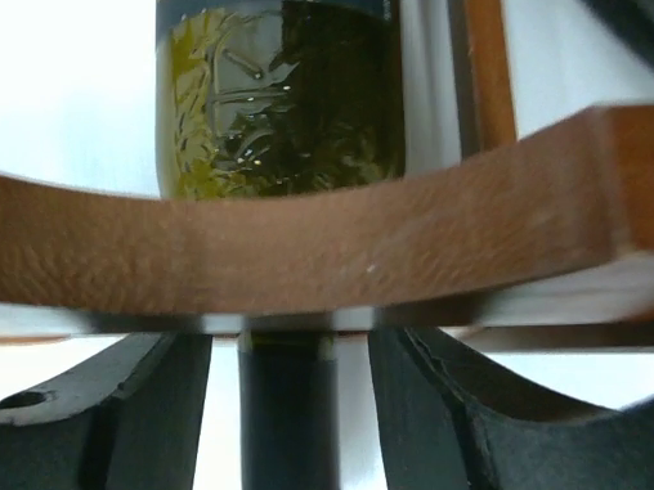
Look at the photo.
> So how far away from us is the spot at column 286, row 457 in this picture?
A) 248 millimetres
B) 123 millimetres
B
> how far past the spot at column 475, row 381 is the spot at column 536, row 9, depth-wise
A) 129 millimetres
B) 75 millimetres
C) 223 millimetres
D) 43 millimetres
A
> Of the spot at column 184, row 309 and the spot at column 175, row 378, which is a longer way from the camera?
A) the spot at column 175, row 378
B) the spot at column 184, row 309
A
> Judging from the image, how far is the spot at column 310, row 129 from the spot at column 184, row 309?
A) 23 millimetres
B) 14 millimetres
C) 58 millimetres
D) 36 millimetres
C
> The spot at column 310, row 129 or the spot at column 612, row 457, which one's closer?
A) the spot at column 612, row 457
B) the spot at column 310, row 129
A
> Compute the norm of the vector from the spot at column 175, row 378 to the spot at column 536, row 9.
A) 193 millimetres
B) 290 millimetres
A
> What is the distance between the spot at column 475, row 381 and the spot at column 612, row 457, measured point to point?
A) 10 millimetres
B) 41 millimetres
C) 5 millimetres
D) 21 millimetres
B
